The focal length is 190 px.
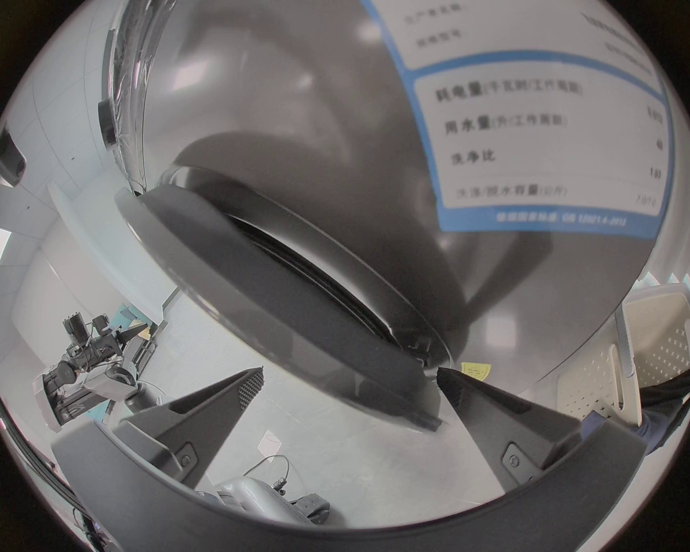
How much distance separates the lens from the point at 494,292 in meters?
0.053

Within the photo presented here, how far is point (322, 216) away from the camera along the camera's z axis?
0.065 m

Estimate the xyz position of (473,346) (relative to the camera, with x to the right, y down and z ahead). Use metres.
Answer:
(0.067, 0.037, 0.083)

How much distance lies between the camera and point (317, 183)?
5.4cm

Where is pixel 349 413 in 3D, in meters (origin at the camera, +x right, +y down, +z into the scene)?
(0.015, 0.455, 0.533)

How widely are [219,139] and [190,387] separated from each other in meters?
1.538

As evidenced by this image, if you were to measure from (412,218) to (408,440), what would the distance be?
0.621 m

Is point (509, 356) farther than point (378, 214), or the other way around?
point (509, 356)

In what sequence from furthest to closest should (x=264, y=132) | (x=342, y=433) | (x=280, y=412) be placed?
(x=280, y=412)
(x=342, y=433)
(x=264, y=132)

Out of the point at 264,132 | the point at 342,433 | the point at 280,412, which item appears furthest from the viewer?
the point at 280,412

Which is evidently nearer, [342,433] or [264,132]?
[264,132]

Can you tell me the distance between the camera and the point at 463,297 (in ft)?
0.203

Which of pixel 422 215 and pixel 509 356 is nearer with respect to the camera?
pixel 422 215

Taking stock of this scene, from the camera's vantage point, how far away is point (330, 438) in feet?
1.614

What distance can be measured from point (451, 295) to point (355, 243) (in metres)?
0.041

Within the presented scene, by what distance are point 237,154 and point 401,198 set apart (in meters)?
0.062

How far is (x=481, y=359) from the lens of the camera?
0.089 meters

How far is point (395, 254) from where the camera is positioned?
62mm

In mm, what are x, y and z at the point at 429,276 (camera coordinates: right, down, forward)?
(29, 0, 62)

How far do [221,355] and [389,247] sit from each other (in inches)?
52.19

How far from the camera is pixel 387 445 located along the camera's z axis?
420 millimetres

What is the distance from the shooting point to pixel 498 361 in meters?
0.082
